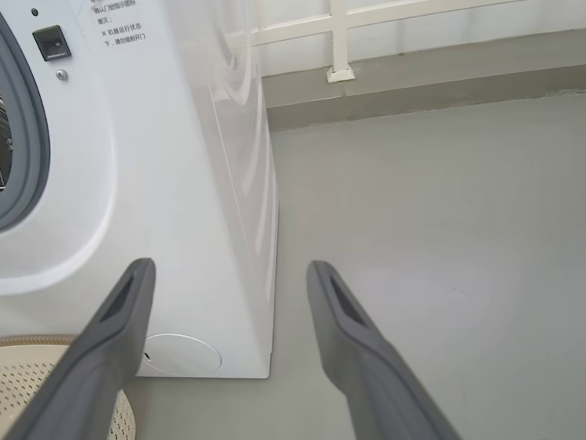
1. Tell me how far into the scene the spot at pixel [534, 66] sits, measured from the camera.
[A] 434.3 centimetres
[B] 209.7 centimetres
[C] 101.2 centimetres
C
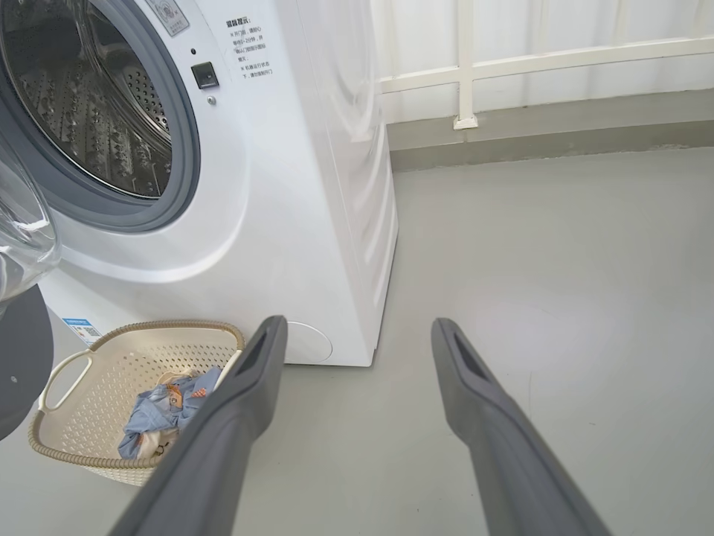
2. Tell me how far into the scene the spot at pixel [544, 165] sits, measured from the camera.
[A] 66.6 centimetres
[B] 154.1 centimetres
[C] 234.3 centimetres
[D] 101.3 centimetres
D
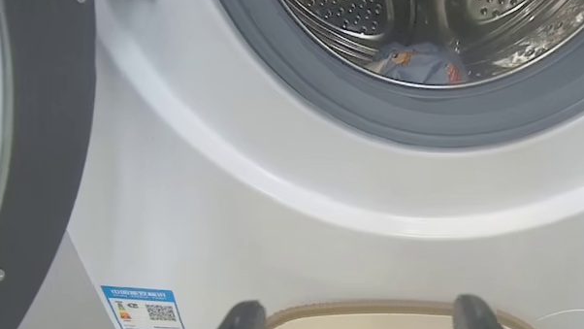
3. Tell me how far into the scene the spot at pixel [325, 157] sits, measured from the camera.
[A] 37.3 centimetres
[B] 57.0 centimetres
A
